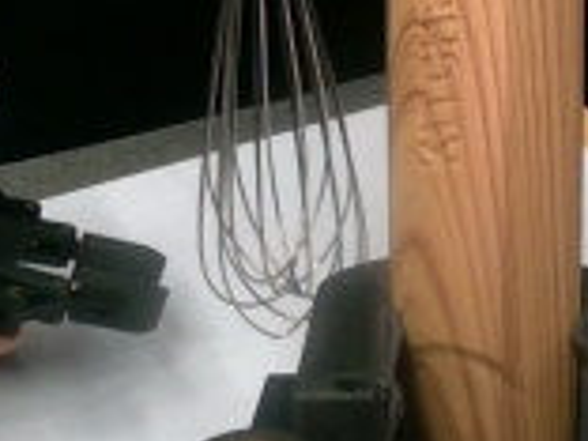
Tell me whether the spot at pixel x=367, y=412 is closer to the camera than the spot at pixel x=265, y=194. Yes or no? Answer: yes
The spot at pixel x=454, y=175 — depth? Reply in plain English. Answer: The spot at pixel x=454, y=175 appears at a camera distance of 8.8 cm.
How far from the camera would you say the spot at pixel x=182, y=111 is? Reply in plain English. Answer: The distance between the lens and the spot at pixel x=182, y=111 is 154.9 cm.
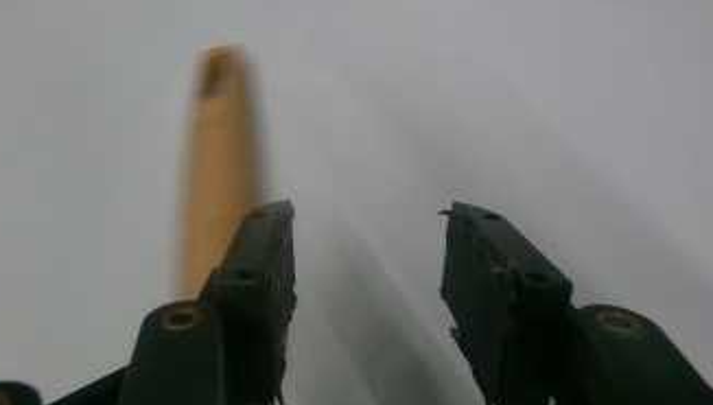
The spot at pixel x=556, y=33 — depth? Reply in plain English. Answer: The spot at pixel x=556, y=33 appears at a camera distance of 18.6 cm.
How far from the camera would you say the spot at pixel x=14, y=220 is? Reply in plain English. Answer: The distance between the lens and the spot at pixel x=14, y=220 is 16.5 cm.
